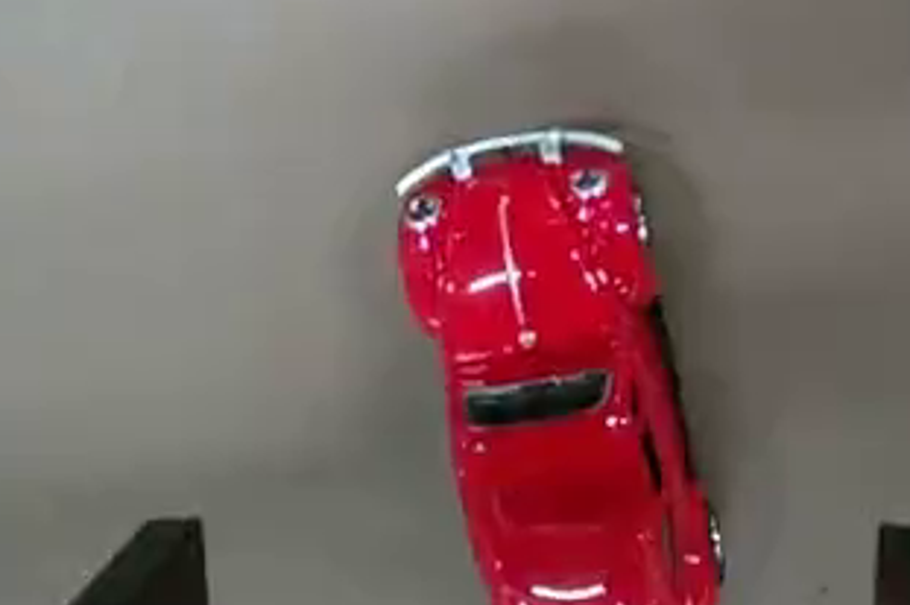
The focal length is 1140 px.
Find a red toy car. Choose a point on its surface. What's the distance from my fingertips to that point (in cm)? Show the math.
Where the fingertips would meet: at (547, 541), depth ≈ 15.6 cm
Red toy car: at (528, 276), depth ≈ 19.9 cm
Forward = object depth - fingertip depth = 19.9 - 15.6 = 4.3 cm
Right of the fingertips ≈ -0.6 cm
Down from the fingertips ≈ -3.3 cm
Distance = √(forward² + right² + down²) = √(4.3² + (-0.6)² + (-3.3)²) = 5.5 cm
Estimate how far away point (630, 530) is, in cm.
19.9
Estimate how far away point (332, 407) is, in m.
0.23
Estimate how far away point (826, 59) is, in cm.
20.8
